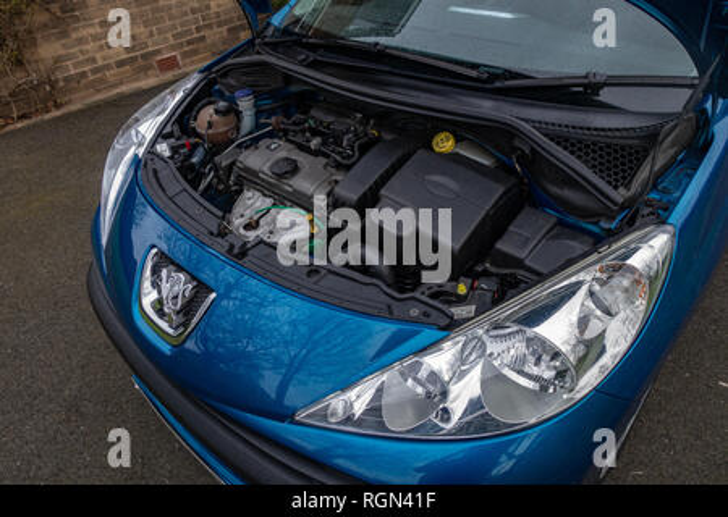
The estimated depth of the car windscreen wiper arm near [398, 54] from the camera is 1.5 m.
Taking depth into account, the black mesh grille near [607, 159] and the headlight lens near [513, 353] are 0.5 m apart.
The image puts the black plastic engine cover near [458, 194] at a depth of 1.4 m.
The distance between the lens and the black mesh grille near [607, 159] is 1.3 m.
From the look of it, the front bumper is 1.2 m from the camera.
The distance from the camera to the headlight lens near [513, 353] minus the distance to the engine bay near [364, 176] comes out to -0.3 m.
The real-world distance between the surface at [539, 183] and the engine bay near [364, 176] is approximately 0.4 m.
